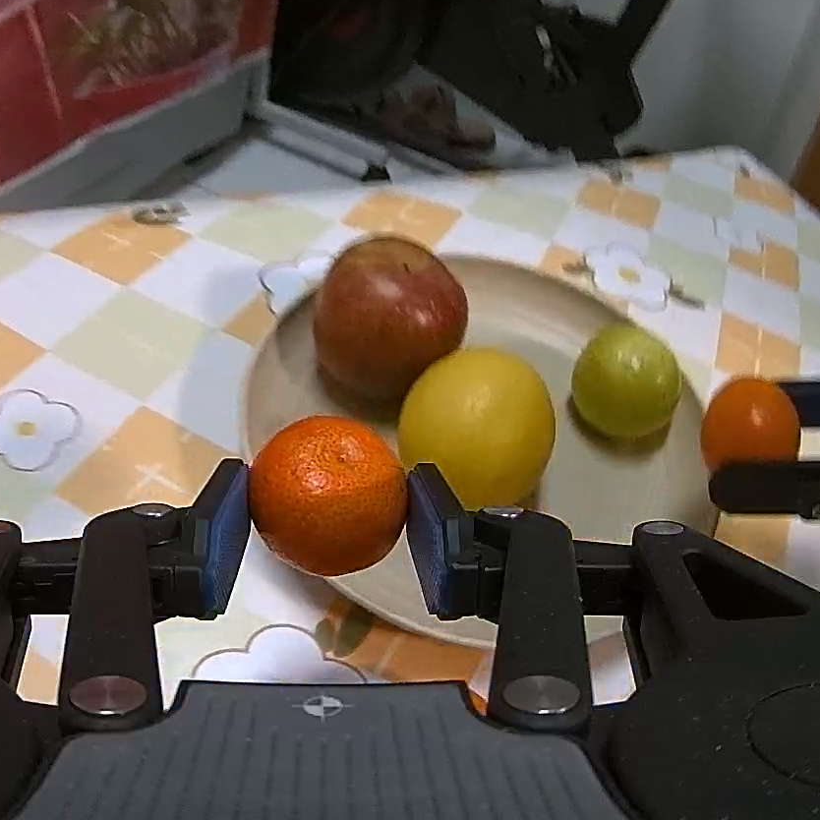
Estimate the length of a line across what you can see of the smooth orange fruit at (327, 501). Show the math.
Physical size ≈ 3.3 cm
Endpoints: (327, 416), (327, 575)
Size in the image = 575 - 416 = 159 px
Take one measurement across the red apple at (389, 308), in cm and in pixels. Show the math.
Physical size ≈ 6.4 cm
Endpoints: (324, 369), (441, 261)
Size in the image = √((441 - 324)² + (369 - 261)²) = 159 px
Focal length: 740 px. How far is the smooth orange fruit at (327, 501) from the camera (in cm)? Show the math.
Distance from the camera = focal length × physical size / size in the image = 740 × 3.3 / 159 = 15.4 cm
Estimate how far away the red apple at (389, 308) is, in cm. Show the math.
Distance from the camera = focal length × physical size / size in the image = 740 × 6.4 / 159 = 29.8 cm
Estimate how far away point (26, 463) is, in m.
0.27
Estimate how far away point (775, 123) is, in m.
1.21
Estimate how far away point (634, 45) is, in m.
1.03
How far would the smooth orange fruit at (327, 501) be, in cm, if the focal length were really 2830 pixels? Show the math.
Distance from the camera = focal length × physical size / size in the image = 2830 × 3.3 / 159 = 58.7 cm
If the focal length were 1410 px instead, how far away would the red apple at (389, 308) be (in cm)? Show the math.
Distance from the camera = focal length × physical size / size in the image = 1410 × 6.4 / 159 = 56.8 cm
